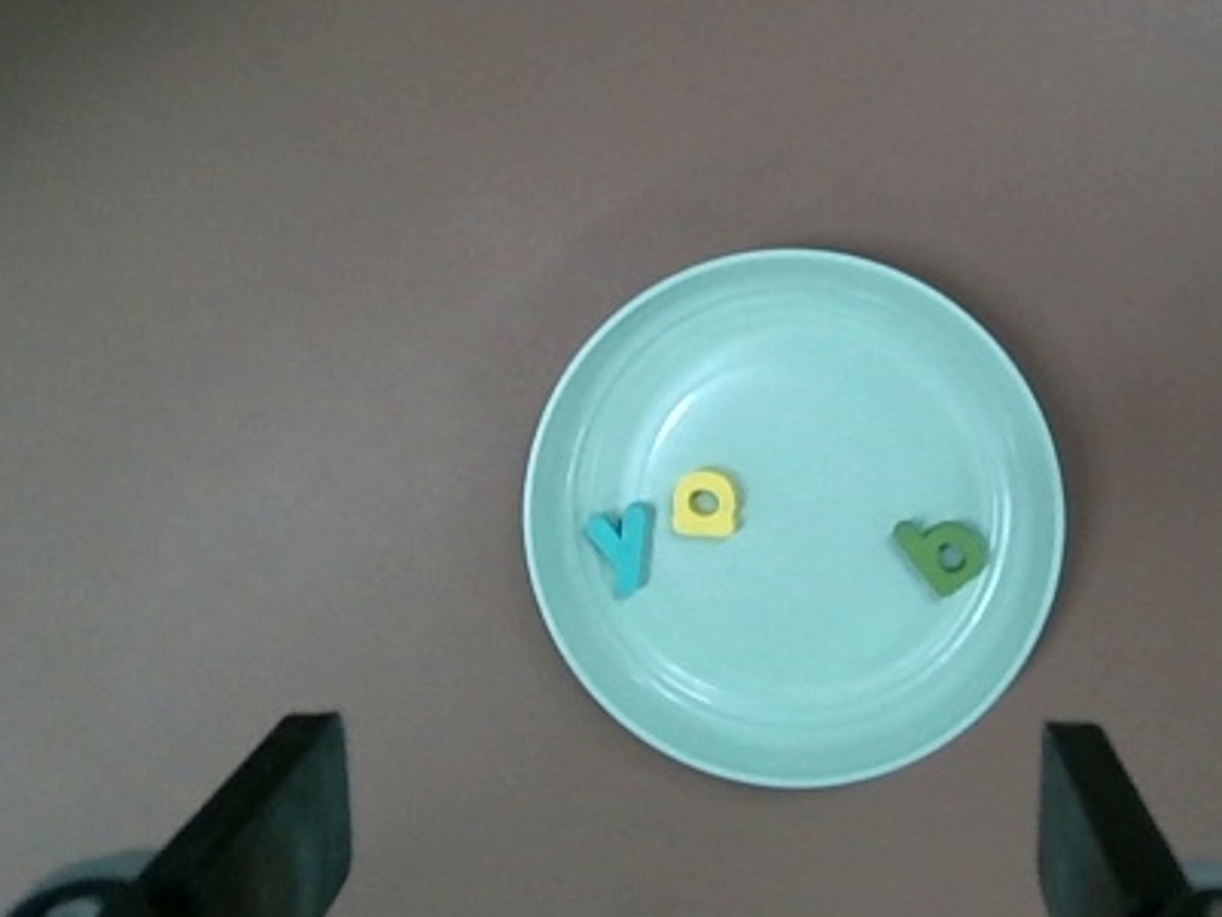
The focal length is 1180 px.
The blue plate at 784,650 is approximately 7.8 in in width.
